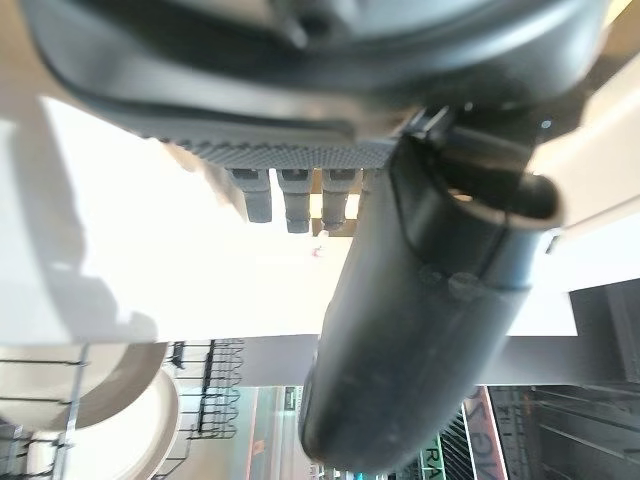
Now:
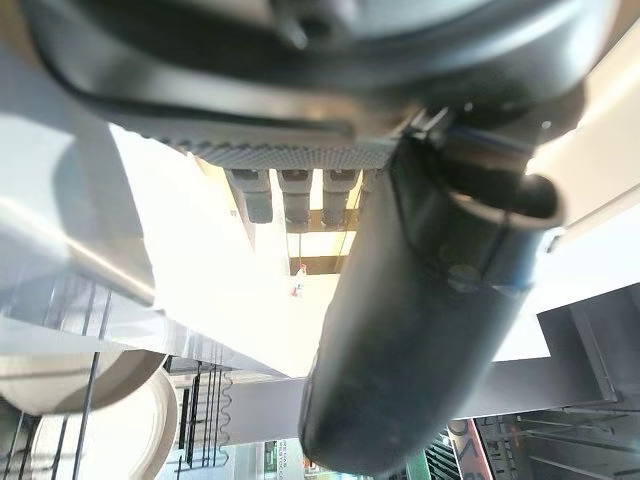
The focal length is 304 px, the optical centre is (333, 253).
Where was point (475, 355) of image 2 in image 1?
on the gripper
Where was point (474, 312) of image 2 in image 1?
on the gripper
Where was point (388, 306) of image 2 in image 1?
on the gripper
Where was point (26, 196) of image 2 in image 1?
out of view
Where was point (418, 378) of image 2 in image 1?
on the gripper
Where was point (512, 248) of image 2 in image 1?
on the gripper
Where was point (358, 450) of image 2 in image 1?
on the gripper
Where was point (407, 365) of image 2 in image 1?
on the gripper
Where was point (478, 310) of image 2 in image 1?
on the gripper
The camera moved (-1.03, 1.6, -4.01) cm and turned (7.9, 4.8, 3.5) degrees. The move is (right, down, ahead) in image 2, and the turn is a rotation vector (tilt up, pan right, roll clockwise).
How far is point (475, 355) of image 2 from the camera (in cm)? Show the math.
Match in image 1: it moves with the camera, so can't triangulate
Estimated depth: about 6.4 cm
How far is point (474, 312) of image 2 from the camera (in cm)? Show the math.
Match in image 1: it moves with the camera, so can't triangulate
Estimated depth: about 5.7 cm
